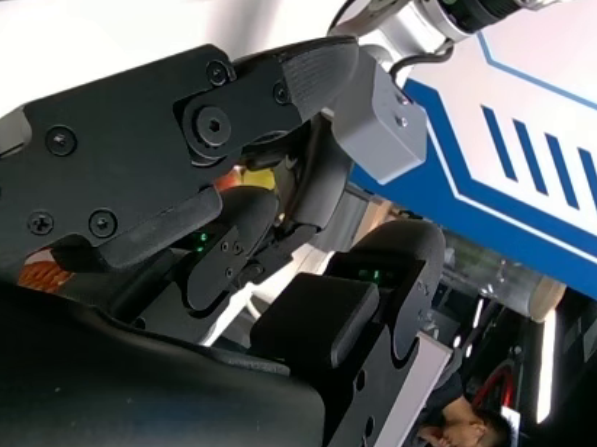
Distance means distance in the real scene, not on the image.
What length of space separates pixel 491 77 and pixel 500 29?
9.3cm

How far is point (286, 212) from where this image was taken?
43.7 centimetres

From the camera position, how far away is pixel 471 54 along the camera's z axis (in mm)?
1114

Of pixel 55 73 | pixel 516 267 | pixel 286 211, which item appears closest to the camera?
pixel 55 73

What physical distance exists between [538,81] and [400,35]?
79.7 centimetres

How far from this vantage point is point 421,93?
3.947 feet

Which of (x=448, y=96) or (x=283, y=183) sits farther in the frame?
(x=448, y=96)

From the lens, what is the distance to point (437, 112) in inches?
47.43

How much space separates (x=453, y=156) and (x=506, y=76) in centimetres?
20.5

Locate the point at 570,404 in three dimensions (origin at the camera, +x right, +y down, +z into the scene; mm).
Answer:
(2086, 1391, 4275)

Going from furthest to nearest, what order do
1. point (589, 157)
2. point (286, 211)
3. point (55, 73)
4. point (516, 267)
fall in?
point (516, 267) → point (589, 157) → point (286, 211) → point (55, 73)

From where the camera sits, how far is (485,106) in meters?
1.15

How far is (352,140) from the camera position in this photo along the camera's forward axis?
31.1 centimetres

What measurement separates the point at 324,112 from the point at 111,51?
155 mm

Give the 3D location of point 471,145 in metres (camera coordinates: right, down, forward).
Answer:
(0.367, -0.165, 1.202)

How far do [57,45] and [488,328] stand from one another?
5361 mm

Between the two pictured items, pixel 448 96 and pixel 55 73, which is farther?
pixel 448 96

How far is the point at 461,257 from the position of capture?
1.62 metres

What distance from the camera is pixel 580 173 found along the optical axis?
1.12 metres

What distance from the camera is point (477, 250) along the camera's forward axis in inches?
62.01

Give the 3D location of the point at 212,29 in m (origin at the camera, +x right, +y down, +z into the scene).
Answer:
(-0.061, -0.138, 0.410)
